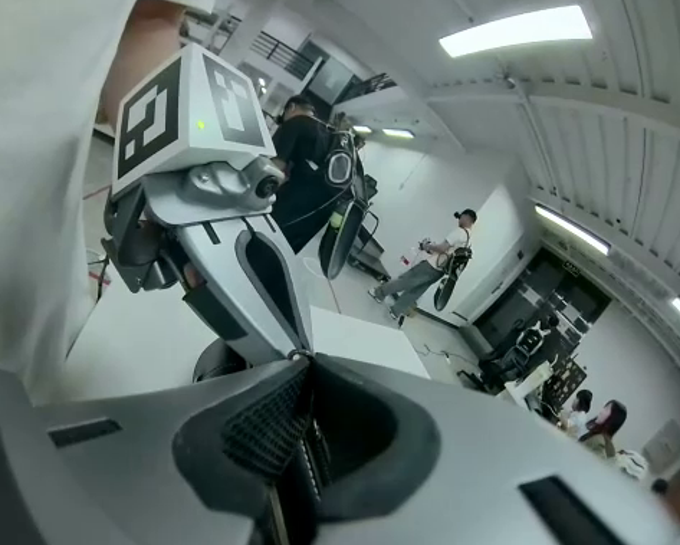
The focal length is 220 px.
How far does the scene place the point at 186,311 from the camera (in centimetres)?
28.3

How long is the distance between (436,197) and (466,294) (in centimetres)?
183.4

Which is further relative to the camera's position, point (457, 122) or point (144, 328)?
point (457, 122)

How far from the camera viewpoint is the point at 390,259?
382.6 centimetres

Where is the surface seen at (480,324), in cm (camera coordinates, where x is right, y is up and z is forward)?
(298.9, -113.0, 425.3)

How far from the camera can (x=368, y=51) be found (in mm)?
2088

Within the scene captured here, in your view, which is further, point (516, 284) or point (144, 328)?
point (516, 284)

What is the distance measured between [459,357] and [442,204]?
2.44 metres

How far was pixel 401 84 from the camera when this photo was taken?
2380 mm

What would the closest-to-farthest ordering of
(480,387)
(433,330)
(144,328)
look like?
(144,328)
(480,387)
(433,330)

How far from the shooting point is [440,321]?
13.250 ft

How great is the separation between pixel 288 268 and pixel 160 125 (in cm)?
11.8

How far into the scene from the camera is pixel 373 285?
3.34 m

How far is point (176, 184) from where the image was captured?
0.09m

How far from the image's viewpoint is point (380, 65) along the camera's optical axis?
223.8 centimetres

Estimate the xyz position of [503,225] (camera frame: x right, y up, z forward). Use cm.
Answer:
(263.9, 69.6, 304.4)

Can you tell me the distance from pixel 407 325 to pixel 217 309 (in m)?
3.20
